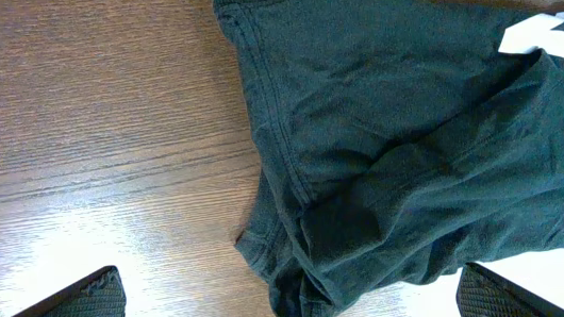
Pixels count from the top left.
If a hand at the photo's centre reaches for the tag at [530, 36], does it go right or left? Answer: right
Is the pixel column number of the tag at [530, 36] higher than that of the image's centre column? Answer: yes
